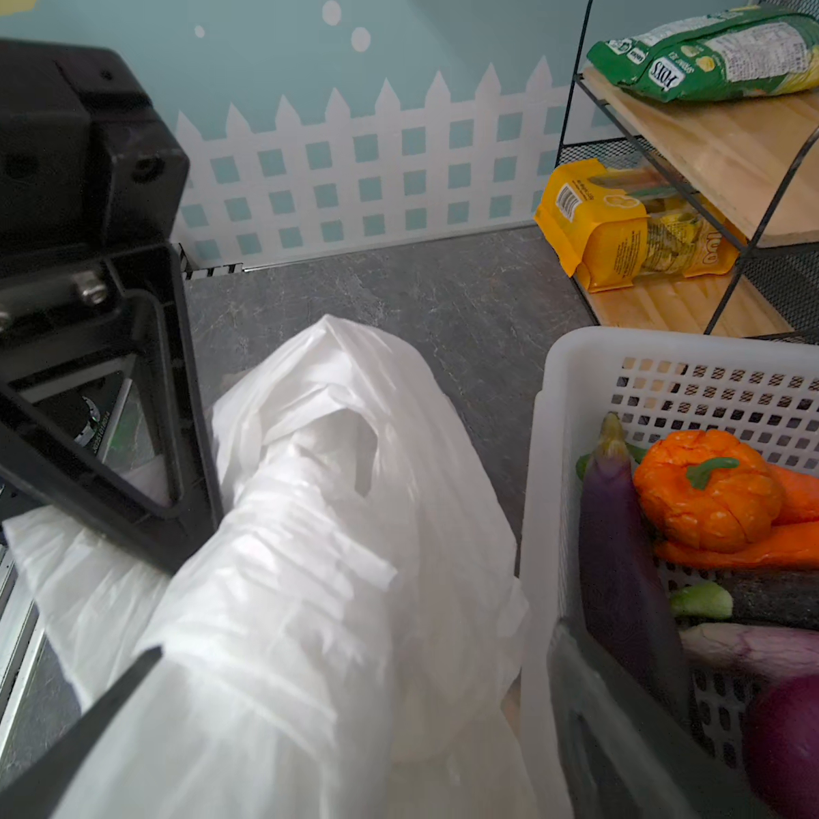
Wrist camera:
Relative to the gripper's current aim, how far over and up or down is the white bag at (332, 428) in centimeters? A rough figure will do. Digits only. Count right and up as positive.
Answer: [-1, 3]
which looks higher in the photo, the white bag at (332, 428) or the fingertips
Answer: the white bag at (332, 428)
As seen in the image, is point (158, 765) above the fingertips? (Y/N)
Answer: N
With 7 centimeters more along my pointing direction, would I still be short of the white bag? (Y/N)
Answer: N
